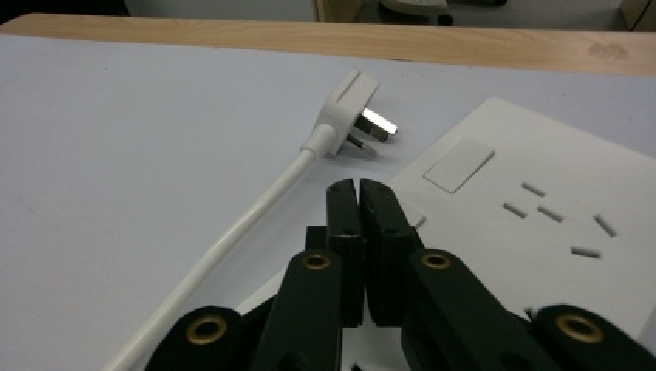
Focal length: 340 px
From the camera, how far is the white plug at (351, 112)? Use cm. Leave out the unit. 15.5
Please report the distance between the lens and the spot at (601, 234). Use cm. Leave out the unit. 10.7
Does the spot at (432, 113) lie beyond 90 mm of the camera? yep
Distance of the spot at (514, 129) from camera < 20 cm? yep
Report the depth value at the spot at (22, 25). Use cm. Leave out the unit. 44.1
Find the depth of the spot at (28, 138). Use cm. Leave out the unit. 23.0
